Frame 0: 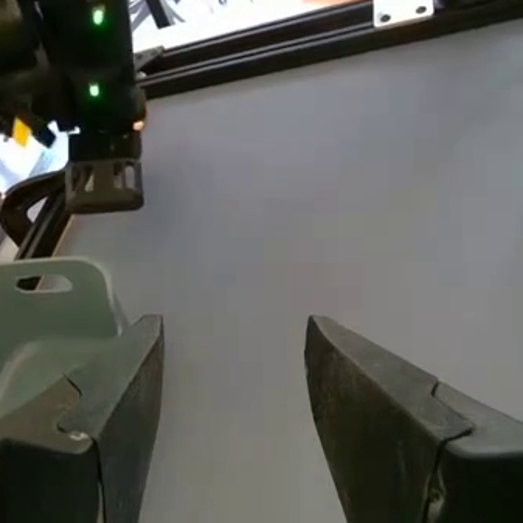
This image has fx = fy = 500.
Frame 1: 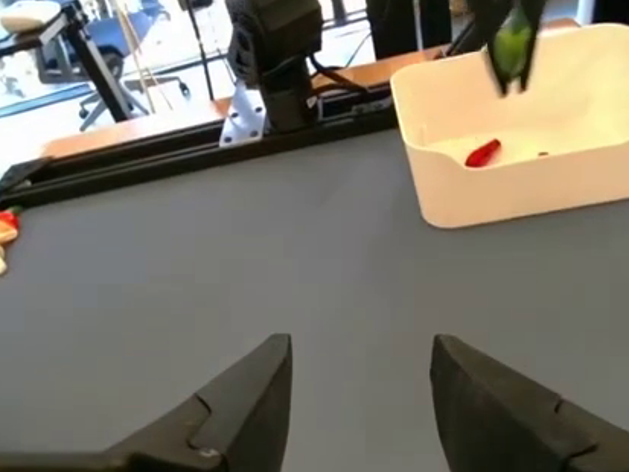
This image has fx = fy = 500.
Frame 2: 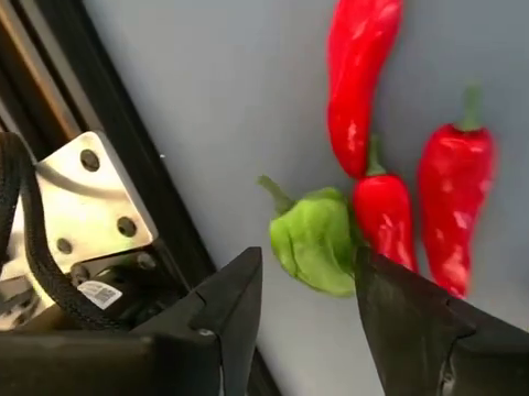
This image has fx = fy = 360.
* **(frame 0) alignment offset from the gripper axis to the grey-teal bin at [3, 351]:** left 147 mm and down 136 mm
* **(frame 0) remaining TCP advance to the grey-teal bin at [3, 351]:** 214 mm
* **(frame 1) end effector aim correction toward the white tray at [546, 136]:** right 190 mm and up 17 mm
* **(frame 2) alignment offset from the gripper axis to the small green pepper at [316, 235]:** right 7 mm and up 4 mm
